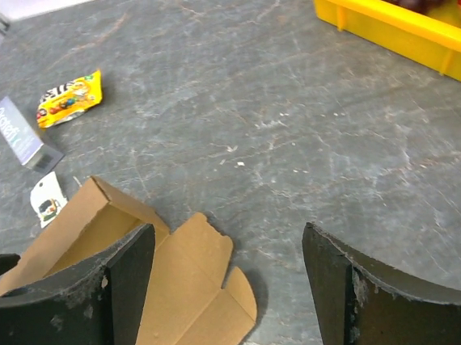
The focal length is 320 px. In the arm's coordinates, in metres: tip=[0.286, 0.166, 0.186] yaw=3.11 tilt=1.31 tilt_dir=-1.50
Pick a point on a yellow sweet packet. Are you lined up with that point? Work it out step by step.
Yellow sweet packet: at (64, 103)
Spot straight below the gripper: (296, 281)
Gap right in the image ≈ -0.321 m
Gap up in the image ≈ 0.279 m
Image right, in the arm's axes = (cos(yaw), sin(yaw)) = (cos(3.11), sin(3.11)) = (-1.000, 0.032)
Image up, in the arm's axes = (-sin(yaw), cos(yaw)) = (-0.032, -1.000)
Move = gap right · image right + gap up · image up = -0.321 · (-1.000, 0.032) + 0.279 · (-0.032, -1.000) = (0.312, -0.289) m
Target = tip + move = (0.286, 0.166) + (0.312, -0.289) = (0.598, -0.123) m
Distance to move = √(0.312² + (-0.289)²) = 0.425 m
Lined up (within 0.02 m)? 0.425 ≥ 0.02, so no
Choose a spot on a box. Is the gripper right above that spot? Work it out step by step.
Box: at (31, 145)
Spot straight below the gripper: (296, 281)
Gap right in the image ≈ -0.354 m
Gap up in the image ≈ 0.205 m
Image right, in the arm's axes = (cos(yaw), sin(yaw)) = (cos(3.11), sin(3.11)) = (-1.000, 0.032)
Image up, in the arm's axes = (-sin(yaw), cos(yaw)) = (-0.032, -1.000)
Move = gap right · image right + gap up · image up = -0.354 · (-1.000, 0.032) + 0.205 · (-0.032, -1.000) = (0.347, -0.216) m
Target = tip + move = (0.286, 0.166) + (0.347, -0.216) = (0.633, -0.050) m
Distance to move = √(0.347² + (-0.216)²) = 0.409 m
Lined up (within 0.02 m)? 0.409 ≥ 0.02, so no
